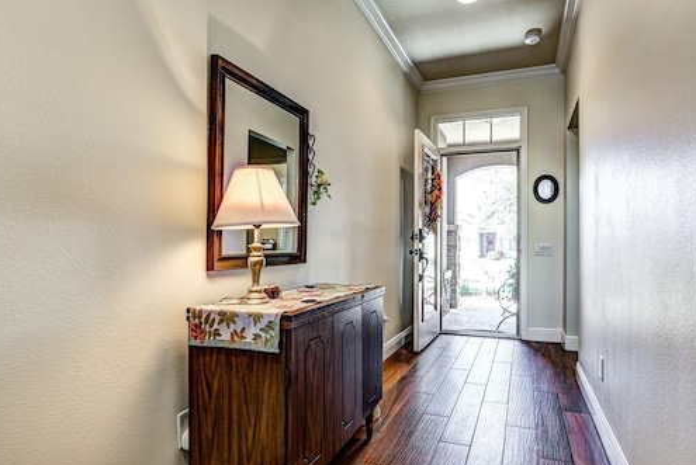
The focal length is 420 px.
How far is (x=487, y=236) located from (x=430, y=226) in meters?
4.20

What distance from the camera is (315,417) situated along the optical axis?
164cm

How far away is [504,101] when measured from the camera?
4476mm

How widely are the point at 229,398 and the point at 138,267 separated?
55 cm

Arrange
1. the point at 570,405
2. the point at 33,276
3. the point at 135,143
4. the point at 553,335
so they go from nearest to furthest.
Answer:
the point at 33,276
the point at 135,143
the point at 570,405
the point at 553,335

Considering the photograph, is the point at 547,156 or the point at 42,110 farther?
the point at 547,156

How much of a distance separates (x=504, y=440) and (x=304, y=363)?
133 cm

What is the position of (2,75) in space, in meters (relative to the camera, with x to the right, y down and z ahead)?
(-0.85, -0.39, 1.15)

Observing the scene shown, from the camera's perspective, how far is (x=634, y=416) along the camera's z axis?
1.54 m

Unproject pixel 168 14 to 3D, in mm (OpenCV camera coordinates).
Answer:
(-637, -781, 1609)

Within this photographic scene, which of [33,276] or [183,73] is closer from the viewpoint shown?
[33,276]

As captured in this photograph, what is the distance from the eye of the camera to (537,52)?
3981 mm

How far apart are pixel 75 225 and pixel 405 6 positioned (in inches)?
117

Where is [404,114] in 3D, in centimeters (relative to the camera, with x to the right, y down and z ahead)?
(60, -122, 438)

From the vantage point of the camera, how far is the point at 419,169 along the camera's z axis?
398 cm

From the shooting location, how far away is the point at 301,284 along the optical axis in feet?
8.04

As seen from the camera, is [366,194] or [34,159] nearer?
[34,159]

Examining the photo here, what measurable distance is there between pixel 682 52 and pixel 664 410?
1.06 meters

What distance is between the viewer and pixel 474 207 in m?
8.11

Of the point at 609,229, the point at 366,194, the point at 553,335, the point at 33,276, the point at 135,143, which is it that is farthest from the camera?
the point at 553,335

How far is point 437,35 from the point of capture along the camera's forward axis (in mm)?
3771

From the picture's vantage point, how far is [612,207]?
6.52 ft

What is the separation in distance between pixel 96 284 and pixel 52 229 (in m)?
0.20
